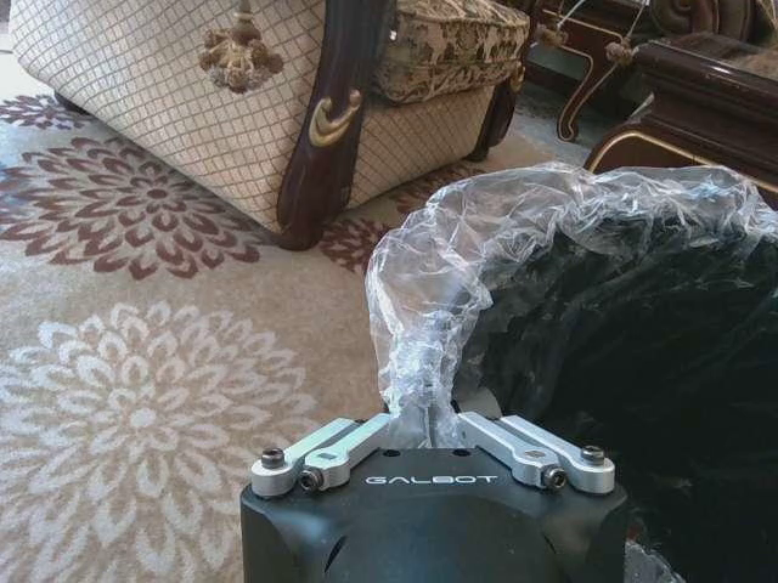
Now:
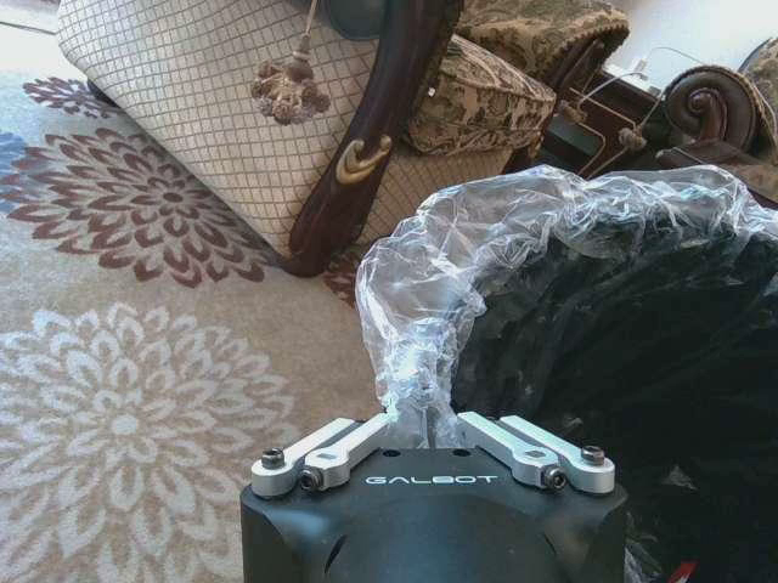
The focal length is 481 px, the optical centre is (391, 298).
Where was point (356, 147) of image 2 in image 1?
[325, 106]
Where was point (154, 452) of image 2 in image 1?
[175, 439]
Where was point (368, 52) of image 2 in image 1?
[317, 3]
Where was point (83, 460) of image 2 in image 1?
[107, 457]
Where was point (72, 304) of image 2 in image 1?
[74, 312]
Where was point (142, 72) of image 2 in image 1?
[102, 72]
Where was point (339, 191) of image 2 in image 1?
[317, 155]
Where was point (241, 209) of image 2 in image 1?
[224, 193]
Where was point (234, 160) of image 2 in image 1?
[207, 144]
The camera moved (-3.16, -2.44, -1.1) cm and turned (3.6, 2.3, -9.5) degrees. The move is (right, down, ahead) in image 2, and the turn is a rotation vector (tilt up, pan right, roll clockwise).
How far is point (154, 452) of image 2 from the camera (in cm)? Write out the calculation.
Match in image 1: (175, 439)
Lens distortion: small
Without the rotation = (175, 439) rotated by (-3.6, -2.3, 9.5) degrees = (123, 435)
Shift in x = 123 - 154 = -31 px
Pixels from centre = 123 - 391 = -268 px
Depth = (focal length * move right - pixels from centre * move ahead) / shift = (481 * (-3.16) - (-268) * (-1.1)) / (-31) = (-1519.96 - 294.8) / (-31) = -1814.76 / (-31) = 58.5 cm
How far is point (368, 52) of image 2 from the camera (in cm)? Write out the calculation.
Match in image 1: (317, 3)
Lens distortion: small
Without the rotation = (317, 3) rotated by (-3.6, -2.3, 9.5) degrees = (346, 32)
Shift in x = 346 - 368 = -22 px
Pixels from centre = 346 - 391 = -45 px
Depth = (focal length * move right - pixels from centre * move ahead) / shift = (481 * (-3.16) - (-45) * (-1.1)) / (-22) = (-1519.96 - 49.5) / (-22) = -1569.46 / (-22) = 71.3 cm
